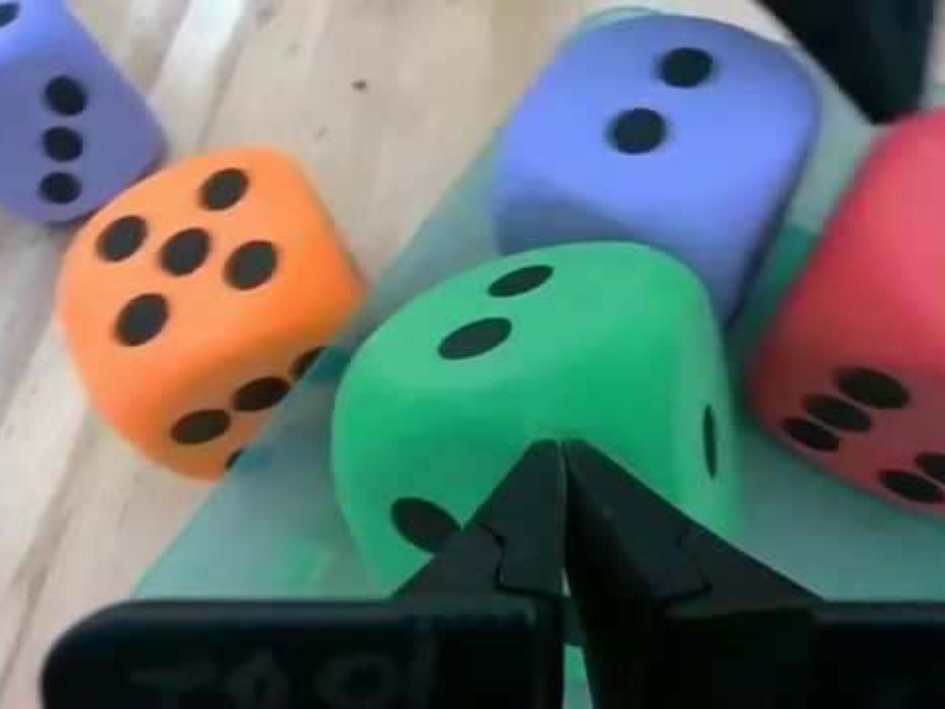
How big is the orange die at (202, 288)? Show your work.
True size ≈ 8.7 cm
Endpoints: (103, 413), (300, 167)
Size in pixels = √((300 - 103)² + (413 - 167)²) = 315 px
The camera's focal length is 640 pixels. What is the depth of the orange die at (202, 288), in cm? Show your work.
Depth = focal length · true size / size in pixels = 640 · 8.7 / 315 = 17.7 cm
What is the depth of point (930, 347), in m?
0.13
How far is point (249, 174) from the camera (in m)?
0.19
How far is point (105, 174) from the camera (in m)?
0.29
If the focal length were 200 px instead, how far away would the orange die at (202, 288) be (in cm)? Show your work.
Depth = focal length · true size / size in pixels = 200 · 8.7 / 315 = 5.5 cm
